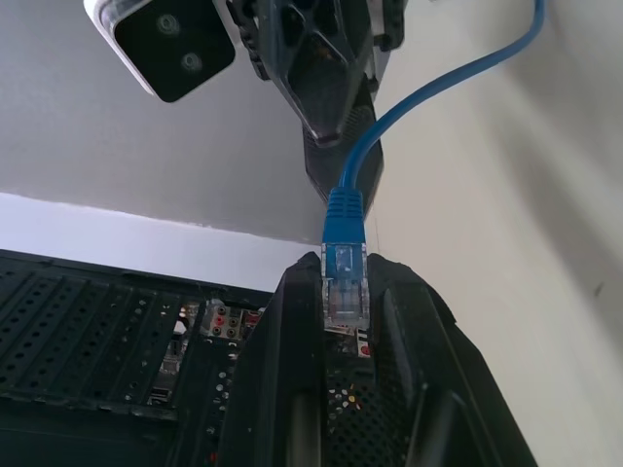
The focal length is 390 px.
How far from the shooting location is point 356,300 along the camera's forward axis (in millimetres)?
84

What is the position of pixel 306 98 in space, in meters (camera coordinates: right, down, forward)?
(-0.001, -0.031, 0.087)

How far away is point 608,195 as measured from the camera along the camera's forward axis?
158mm

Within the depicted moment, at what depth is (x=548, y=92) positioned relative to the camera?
20.4cm

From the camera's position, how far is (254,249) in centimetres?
86.1

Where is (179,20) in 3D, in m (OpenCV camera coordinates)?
(-0.049, -0.080, 0.141)

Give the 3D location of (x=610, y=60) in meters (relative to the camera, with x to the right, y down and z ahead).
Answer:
(0.133, -0.078, 0.168)

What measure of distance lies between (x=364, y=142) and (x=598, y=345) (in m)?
0.13

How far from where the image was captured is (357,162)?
0.322 feet

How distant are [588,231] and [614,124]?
46 millimetres

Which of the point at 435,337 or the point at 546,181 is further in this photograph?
the point at 546,181

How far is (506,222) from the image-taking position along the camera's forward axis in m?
0.23

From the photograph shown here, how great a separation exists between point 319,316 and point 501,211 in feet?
0.65

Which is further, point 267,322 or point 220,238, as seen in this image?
point 220,238

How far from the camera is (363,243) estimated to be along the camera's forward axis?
93mm

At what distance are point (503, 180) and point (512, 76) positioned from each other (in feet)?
0.22

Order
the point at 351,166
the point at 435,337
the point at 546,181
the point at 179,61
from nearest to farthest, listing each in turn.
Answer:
the point at 435,337
the point at 351,166
the point at 179,61
the point at 546,181

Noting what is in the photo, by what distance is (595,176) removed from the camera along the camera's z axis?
0.547 ft

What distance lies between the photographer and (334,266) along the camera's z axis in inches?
3.56

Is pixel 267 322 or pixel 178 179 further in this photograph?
pixel 178 179

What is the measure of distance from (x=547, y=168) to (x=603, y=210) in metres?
0.04

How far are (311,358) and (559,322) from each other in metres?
0.16

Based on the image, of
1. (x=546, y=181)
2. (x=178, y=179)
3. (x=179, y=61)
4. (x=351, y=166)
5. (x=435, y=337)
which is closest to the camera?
(x=435, y=337)
